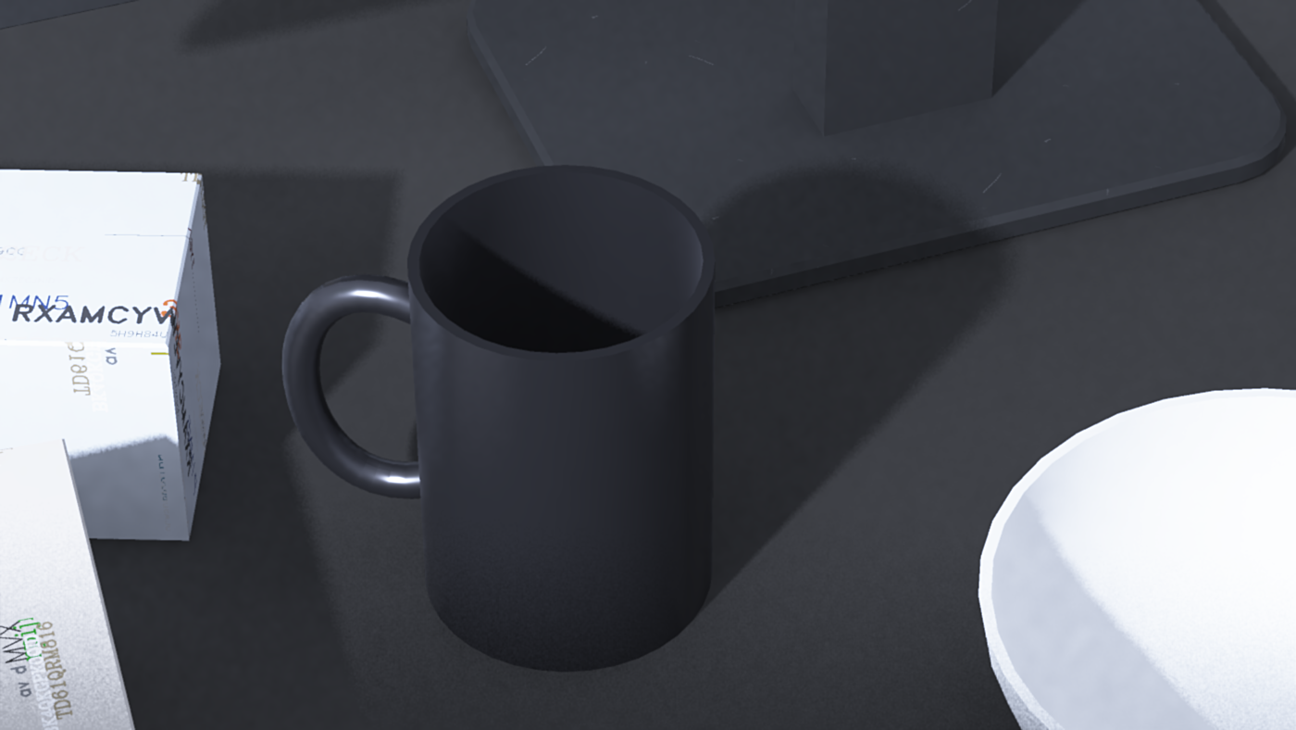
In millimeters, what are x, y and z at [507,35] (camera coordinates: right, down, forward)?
(-44, -102, 1234)

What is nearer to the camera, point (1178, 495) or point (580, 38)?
point (1178, 495)

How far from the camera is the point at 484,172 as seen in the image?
3.933 ft

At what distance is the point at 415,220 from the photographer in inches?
46.53

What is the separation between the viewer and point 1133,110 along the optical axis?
1.20 m

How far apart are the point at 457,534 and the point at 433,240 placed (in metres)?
0.08

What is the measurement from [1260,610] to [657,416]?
17.5 centimetres

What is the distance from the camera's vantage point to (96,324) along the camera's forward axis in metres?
1.04

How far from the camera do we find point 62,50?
124.6cm

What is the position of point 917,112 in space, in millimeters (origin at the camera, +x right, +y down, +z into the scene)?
(82, -76, 1202)

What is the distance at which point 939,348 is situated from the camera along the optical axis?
113.7cm

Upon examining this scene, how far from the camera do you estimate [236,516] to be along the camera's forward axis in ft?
3.56

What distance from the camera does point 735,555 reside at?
1.07m

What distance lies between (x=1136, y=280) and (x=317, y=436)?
10.20 inches

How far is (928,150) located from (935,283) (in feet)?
0.17

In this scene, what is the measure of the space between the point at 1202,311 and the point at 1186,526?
0.391 ft

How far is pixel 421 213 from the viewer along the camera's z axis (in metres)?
1.18

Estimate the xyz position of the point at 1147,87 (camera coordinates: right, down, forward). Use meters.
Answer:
(0.152, -0.085, 1.213)

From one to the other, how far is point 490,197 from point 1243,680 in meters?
0.23

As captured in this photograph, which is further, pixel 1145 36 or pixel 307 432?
pixel 1145 36
